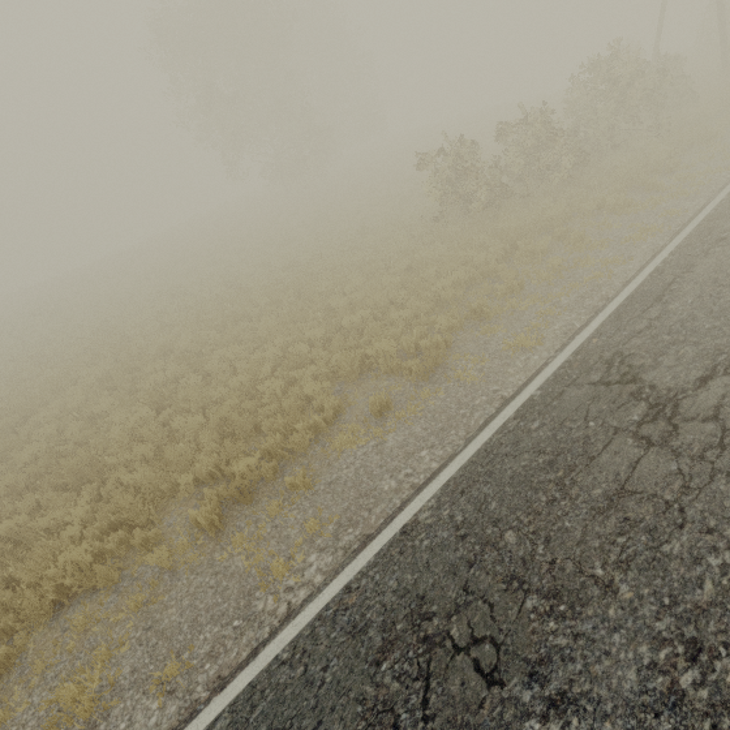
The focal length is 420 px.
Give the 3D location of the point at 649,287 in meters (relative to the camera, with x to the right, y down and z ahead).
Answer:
(5.28, -1.42, 8.08)

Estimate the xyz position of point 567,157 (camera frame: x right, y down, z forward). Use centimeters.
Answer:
(669, -686, 1451)

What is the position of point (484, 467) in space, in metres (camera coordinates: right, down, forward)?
(1.57, 1.37, 5.55)

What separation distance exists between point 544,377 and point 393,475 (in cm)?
291

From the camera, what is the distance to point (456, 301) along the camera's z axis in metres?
10.0

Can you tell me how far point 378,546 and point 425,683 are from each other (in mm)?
1571

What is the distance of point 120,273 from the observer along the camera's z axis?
28253 millimetres

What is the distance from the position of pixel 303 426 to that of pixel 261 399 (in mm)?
2160

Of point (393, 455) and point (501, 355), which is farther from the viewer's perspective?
point (501, 355)

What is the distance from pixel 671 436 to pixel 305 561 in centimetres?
474

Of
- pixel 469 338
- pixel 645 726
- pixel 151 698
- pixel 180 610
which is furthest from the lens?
pixel 469 338

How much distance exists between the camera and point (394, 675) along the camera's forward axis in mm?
3715

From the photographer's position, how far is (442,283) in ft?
34.9

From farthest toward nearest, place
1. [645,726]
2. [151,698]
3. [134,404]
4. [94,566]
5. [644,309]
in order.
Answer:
[134,404], [644,309], [94,566], [151,698], [645,726]

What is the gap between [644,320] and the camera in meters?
7.24

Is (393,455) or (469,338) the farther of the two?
(469,338)

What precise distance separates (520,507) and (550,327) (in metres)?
4.45

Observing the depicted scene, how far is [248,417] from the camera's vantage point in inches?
344

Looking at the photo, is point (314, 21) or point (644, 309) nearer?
point (644, 309)

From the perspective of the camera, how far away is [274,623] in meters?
4.64

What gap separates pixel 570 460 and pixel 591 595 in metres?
1.72
